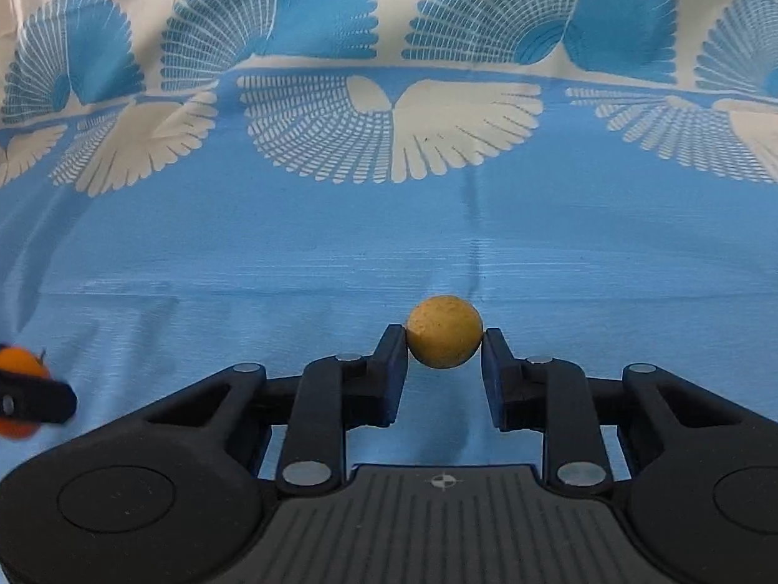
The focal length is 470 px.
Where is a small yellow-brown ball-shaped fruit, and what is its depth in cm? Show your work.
Pixel: (444, 332)
Edges: (439, 296), (450, 368)
Size in the image = √((450 - 439)² + (368 - 296)²) = 73 px
True size ≈ 2.1 cm
Distance from the camera = focal length · true size / size in the image = 470 · 2.1 / 73 = 13.5 cm
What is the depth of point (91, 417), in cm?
16.8
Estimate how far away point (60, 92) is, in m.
0.42
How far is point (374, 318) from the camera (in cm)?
22.1
